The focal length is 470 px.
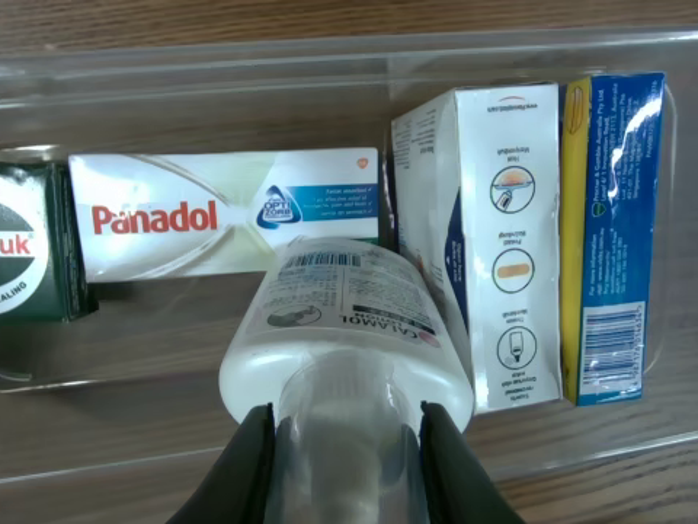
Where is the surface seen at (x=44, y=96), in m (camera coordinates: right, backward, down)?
(-0.131, -0.202, -0.071)

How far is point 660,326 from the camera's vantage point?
26.2 cm

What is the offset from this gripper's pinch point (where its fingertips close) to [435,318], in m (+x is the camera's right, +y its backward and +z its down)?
(0.027, -0.052, -0.016)

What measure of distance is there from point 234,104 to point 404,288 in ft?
0.399

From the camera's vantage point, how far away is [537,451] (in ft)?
0.874

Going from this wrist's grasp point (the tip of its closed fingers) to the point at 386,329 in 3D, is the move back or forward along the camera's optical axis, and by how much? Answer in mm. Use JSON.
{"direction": "forward", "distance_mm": 22}

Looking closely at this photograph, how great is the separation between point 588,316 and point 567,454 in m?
0.153

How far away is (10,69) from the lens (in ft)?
0.653

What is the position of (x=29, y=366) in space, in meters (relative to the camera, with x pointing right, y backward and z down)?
(-0.150, -0.222, 0.049)

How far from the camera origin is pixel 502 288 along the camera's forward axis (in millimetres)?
155

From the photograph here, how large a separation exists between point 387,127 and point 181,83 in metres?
0.094

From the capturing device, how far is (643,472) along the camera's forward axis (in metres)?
0.278

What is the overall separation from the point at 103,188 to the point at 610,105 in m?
0.181

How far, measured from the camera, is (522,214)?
15.2 centimetres

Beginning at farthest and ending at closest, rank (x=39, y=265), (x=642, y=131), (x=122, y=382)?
1. (x=122, y=382)
2. (x=39, y=265)
3. (x=642, y=131)

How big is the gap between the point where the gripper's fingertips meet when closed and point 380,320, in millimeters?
33

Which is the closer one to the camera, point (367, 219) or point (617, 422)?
point (367, 219)

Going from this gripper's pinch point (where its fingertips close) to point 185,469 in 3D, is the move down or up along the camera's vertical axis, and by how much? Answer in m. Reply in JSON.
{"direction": "down", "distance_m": 0.072}

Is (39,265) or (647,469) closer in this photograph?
(39,265)

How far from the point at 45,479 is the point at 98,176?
0.520ft

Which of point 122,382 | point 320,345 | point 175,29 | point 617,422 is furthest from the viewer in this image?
point 617,422

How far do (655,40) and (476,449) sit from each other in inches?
9.14

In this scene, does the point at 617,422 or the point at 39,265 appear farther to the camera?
the point at 617,422

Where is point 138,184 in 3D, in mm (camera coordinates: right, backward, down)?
(-82, -185, -30)

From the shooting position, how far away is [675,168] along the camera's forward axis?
246 mm

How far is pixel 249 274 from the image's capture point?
0.227 metres

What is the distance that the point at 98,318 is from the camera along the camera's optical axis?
0.222 metres
